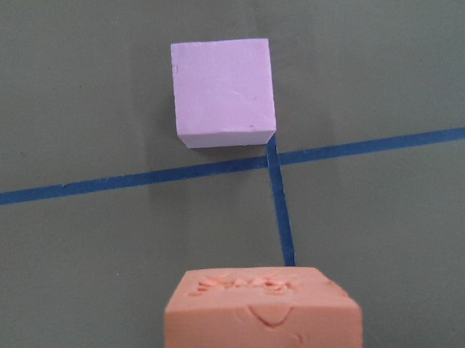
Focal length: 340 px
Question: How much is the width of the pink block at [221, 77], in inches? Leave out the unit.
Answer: 2.4

